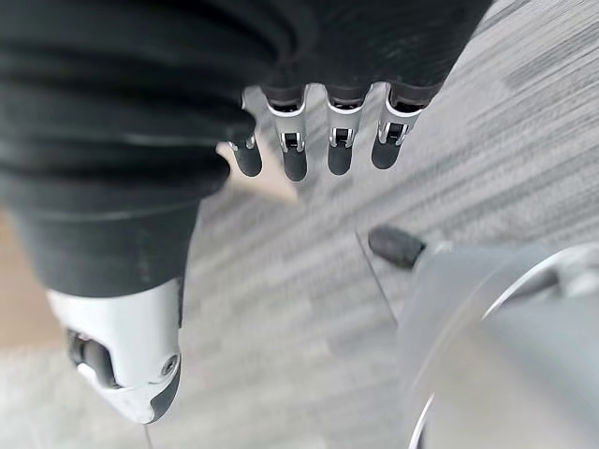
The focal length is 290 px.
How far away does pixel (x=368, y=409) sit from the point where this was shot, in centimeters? 60.4 centimeters
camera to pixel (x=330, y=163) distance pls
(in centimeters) 20.3 centimeters
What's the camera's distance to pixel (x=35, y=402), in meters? 1.325 meters
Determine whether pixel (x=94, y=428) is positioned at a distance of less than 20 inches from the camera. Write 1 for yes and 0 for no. 0
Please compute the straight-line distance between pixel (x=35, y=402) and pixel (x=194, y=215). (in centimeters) 184.0 centimeters
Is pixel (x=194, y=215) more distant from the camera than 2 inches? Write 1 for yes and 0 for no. 1
